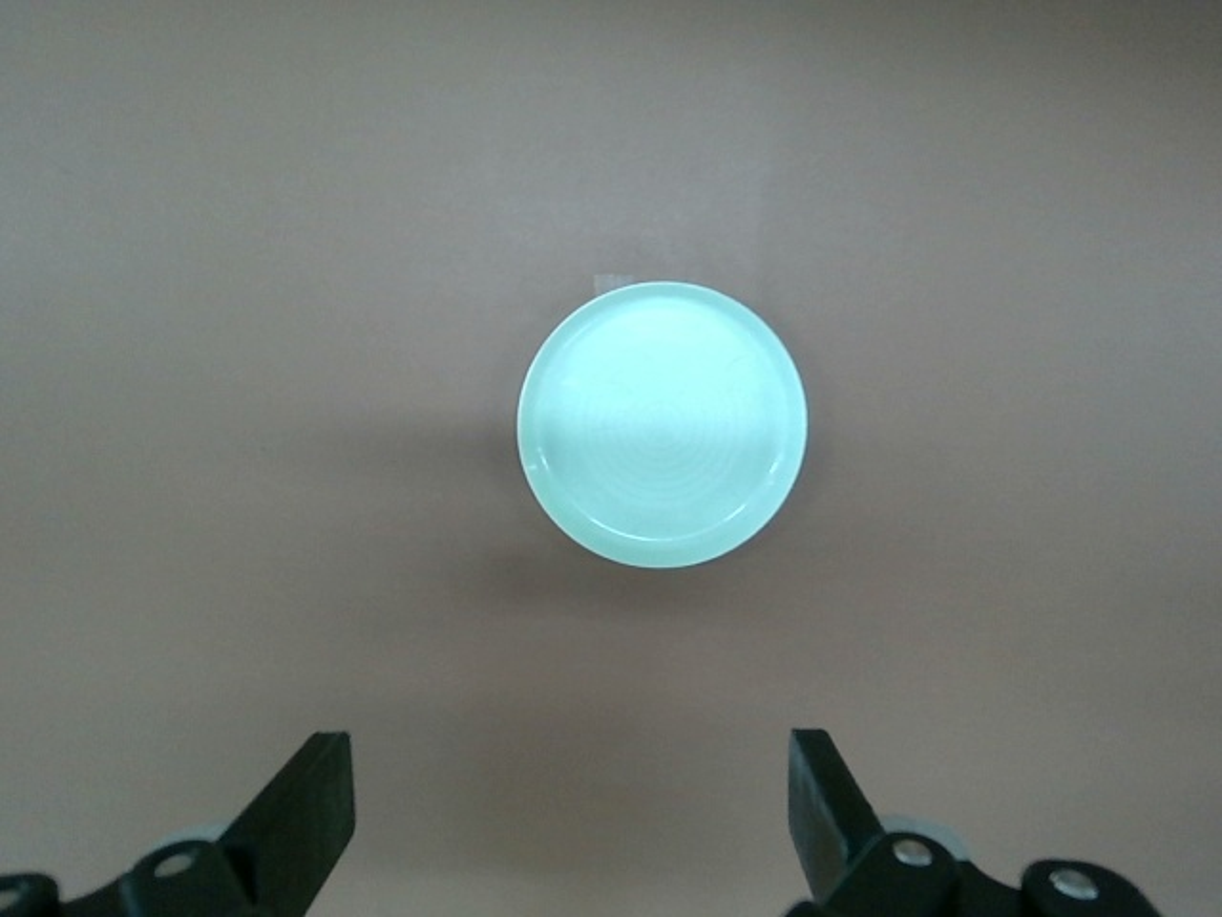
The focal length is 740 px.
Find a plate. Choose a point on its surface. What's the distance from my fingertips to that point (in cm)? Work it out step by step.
Where the fingertips would meet: pixel (570, 746), depth ≈ 16.4 cm
Plate: pixel (663, 402), depth ≈ 48.3 cm
Forward = object depth - fingertip depth = 48.3 - 16.4 = 31.9 cm
Right of the fingertips ≈ 4.1 cm
Down from the fingertips ≈ -10.4 cm
Total distance = √(forward² + right² + down²) = √(31.9² + 4.1² + (-10.4)²) = 33.8 cm
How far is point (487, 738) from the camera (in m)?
0.53
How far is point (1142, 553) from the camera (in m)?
0.51
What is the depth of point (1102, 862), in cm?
54.7
